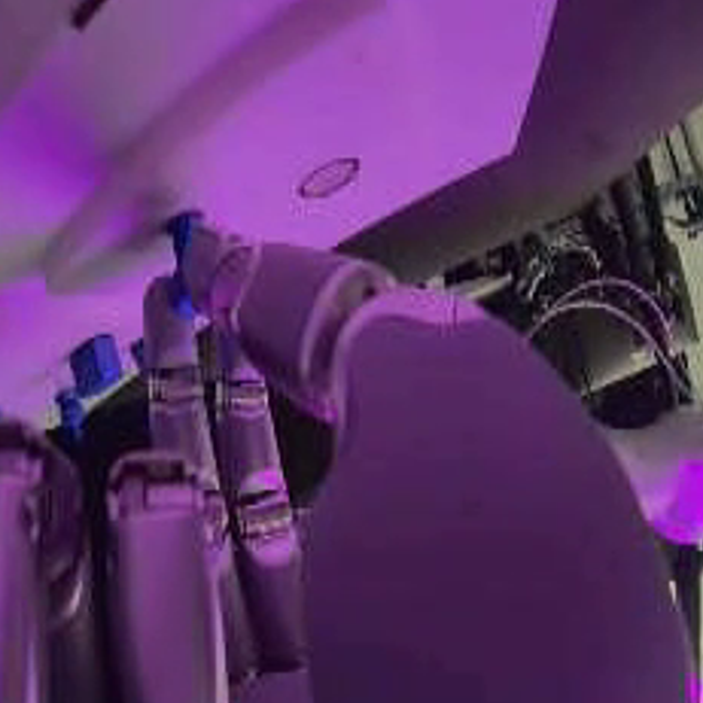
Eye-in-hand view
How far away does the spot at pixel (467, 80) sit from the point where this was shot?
Close to 12.7 cm.

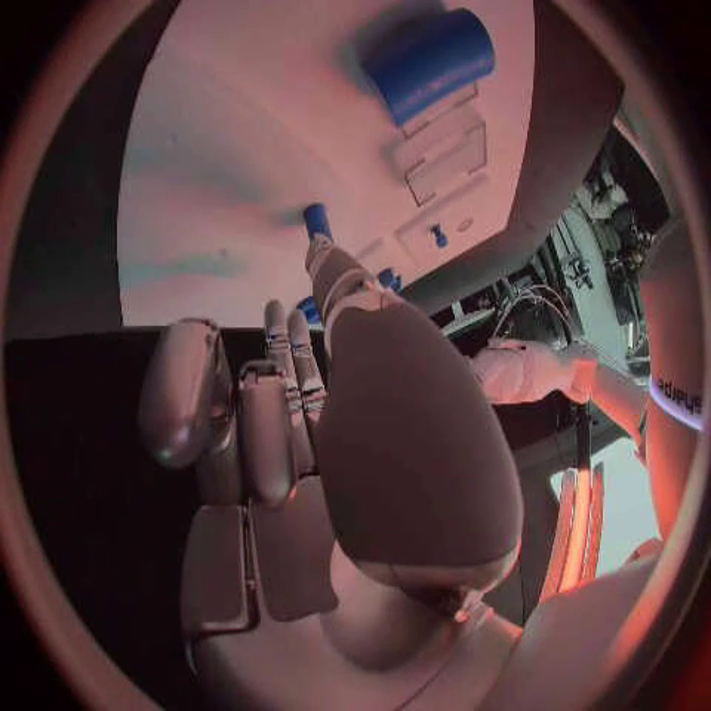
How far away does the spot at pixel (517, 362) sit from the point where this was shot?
Close to 30.9 cm.

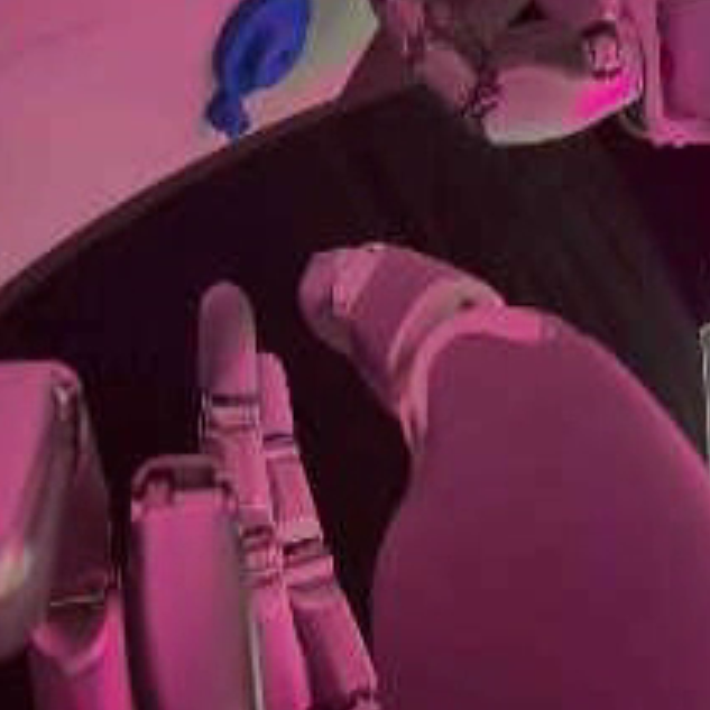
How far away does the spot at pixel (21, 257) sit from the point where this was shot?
Close to 18.3 cm.

